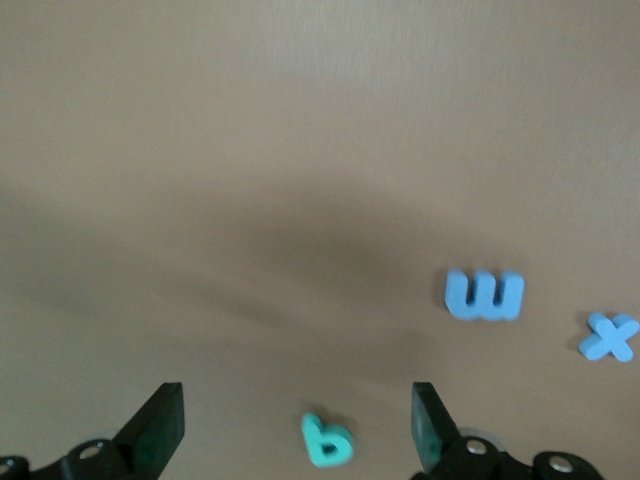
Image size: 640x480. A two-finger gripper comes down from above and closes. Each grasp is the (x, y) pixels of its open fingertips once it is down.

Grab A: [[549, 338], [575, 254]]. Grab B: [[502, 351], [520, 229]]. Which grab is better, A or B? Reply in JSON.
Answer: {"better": "B", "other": "misses"}

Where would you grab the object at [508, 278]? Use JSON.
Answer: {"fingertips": [[474, 332], [487, 250]]}

